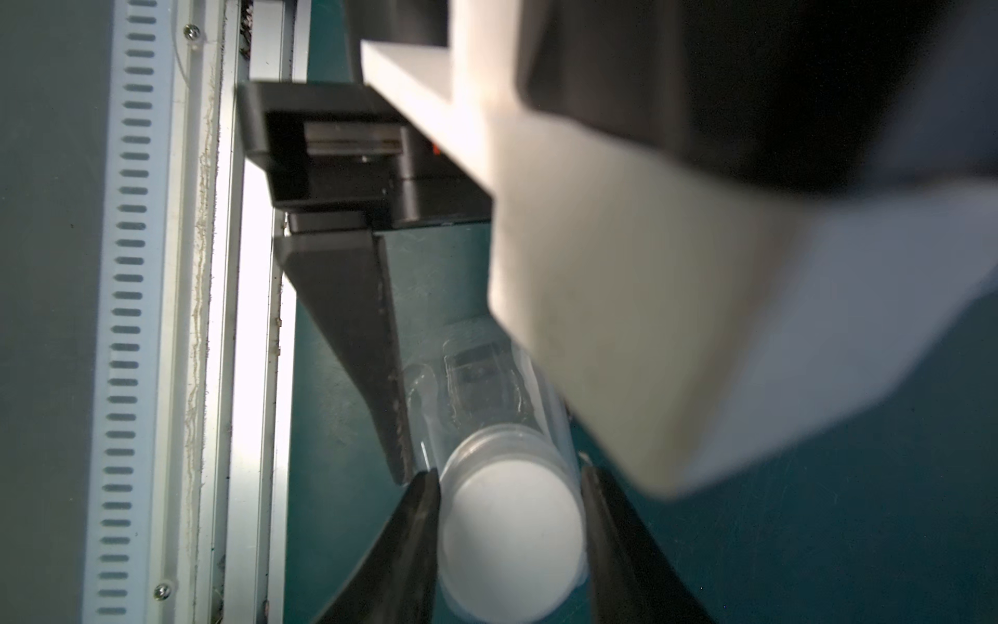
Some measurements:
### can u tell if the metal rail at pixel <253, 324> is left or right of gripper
left

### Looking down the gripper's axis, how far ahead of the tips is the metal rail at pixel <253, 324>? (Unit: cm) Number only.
14.6

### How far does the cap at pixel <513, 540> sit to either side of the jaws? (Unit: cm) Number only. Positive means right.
0.3

